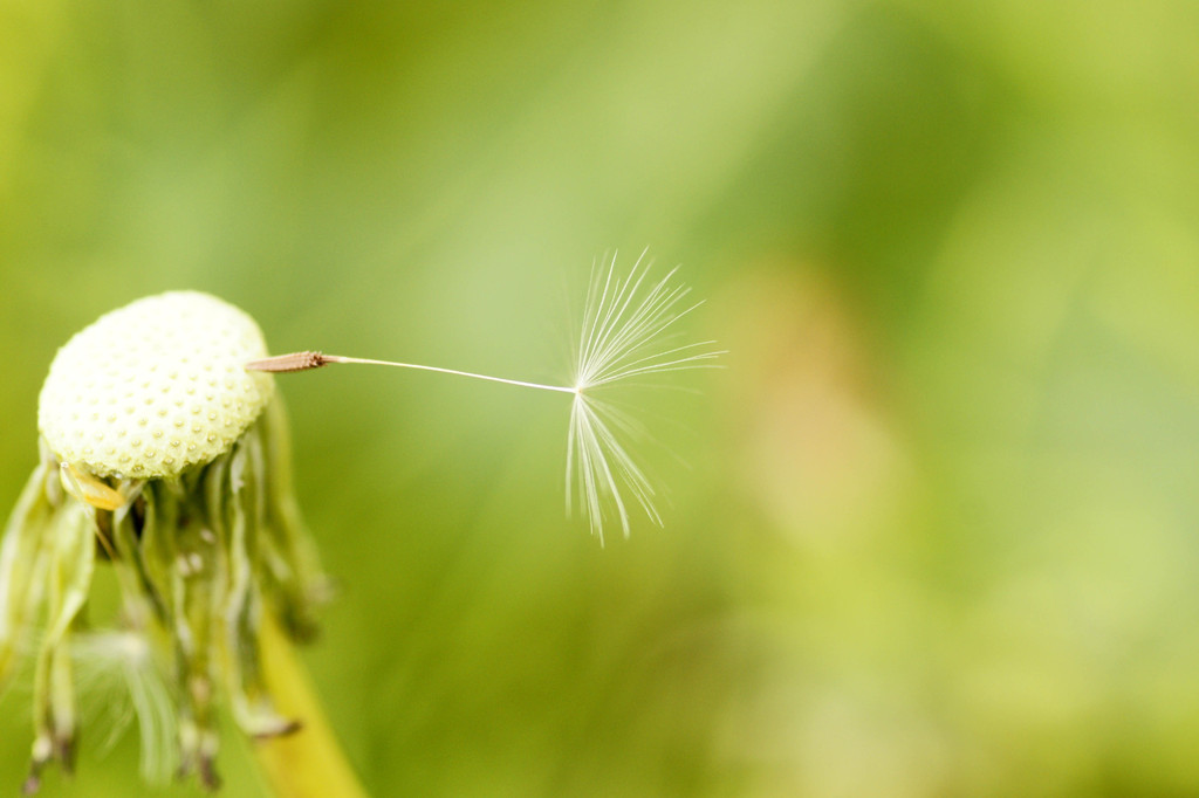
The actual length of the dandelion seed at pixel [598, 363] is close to 1.8 centimeters.
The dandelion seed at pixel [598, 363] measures 1.1 centimeters across.
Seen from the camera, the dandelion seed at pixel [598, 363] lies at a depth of 4.6 centimeters.
